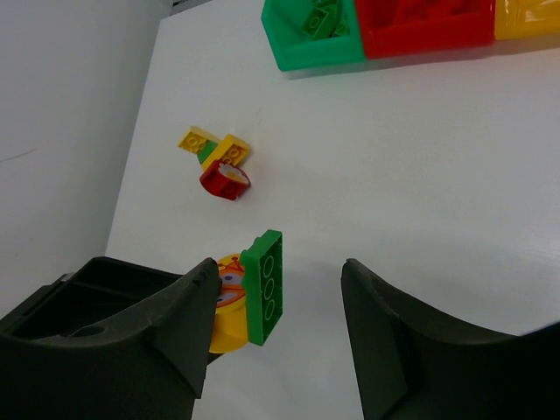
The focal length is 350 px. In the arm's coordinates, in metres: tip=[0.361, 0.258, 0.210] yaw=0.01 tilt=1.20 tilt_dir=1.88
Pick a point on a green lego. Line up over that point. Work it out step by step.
Green lego: pixel (261, 260)
Where the gripper would land: (428, 284)
Gap right in the image ≈ -0.032 m
Gap up in the image ≈ 0.007 m
Image right, in the arm's axes = (cos(yaw), sin(yaw)) = (cos(0.01), sin(0.01)) = (1.000, 0.010)
Image up, in the arm's axes = (-sin(yaw), cos(yaw)) = (-0.010, 1.000)
Move = gap right × image right + gap up × image up = -0.032 × (1.000, 0.010) + 0.007 × (-0.010, 1.000) = (-0.032, 0.007) m
Goal = tip + move = (0.361, 0.258) + (-0.032, 0.007) = (0.329, 0.265) m
Length of the move = √((-0.032)² + 0.007²) = 0.033 m
Lined up to begin with (within 0.02 m)? 0.033 ≥ 0.02, so no
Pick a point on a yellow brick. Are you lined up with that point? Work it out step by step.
Yellow brick: pixel (197, 137)
Where the gripper would land: (428, 284)
Gap right in the image ≈ -0.263 m
Gap up in the image ≈ 0.205 m
Image right, in the arm's axes = (cos(yaw), sin(yaw)) = (cos(0.01), sin(0.01)) = (1.000, 0.010)
Image up, in the arm's axes = (-sin(yaw), cos(yaw)) = (-0.010, 1.000)
Move = gap right × image right + gap up × image up = -0.263 × (1.000, 0.010) + 0.205 × (-0.010, 1.000) = (-0.265, 0.202) m
Goal = tip + move = (0.361, 0.258) + (-0.265, 0.202) = (0.096, 0.460) m
Length of the move = √((-0.265)² + 0.202²) = 0.333 m
Lined up (within 0.02 m)? 0.333 ≥ 0.02, so no
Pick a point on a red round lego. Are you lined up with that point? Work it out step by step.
Red round lego: pixel (222, 179)
Where the gripper would land: (428, 284)
Gap right in the image ≈ -0.223 m
Gap up in the image ≈ 0.138 m
Image right, in the arm's axes = (cos(yaw), sin(yaw)) = (cos(0.01), sin(0.01)) = (1.000, 0.010)
Image up, in the arm's axes = (-sin(yaw), cos(yaw)) = (-0.010, 1.000)
Move = gap right × image right + gap up × image up = -0.223 × (1.000, 0.010) + 0.138 × (-0.010, 1.000) = (-0.224, 0.136) m
Goal = tip + move = (0.361, 0.258) + (-0.224, 0.136) = (0.137, 0.394) m
Length of the move = √((-0.224)² + 0.136²) = 0.262 m
Lined up (within 0.02 m)? 0.262 ≥ 0.02, so no
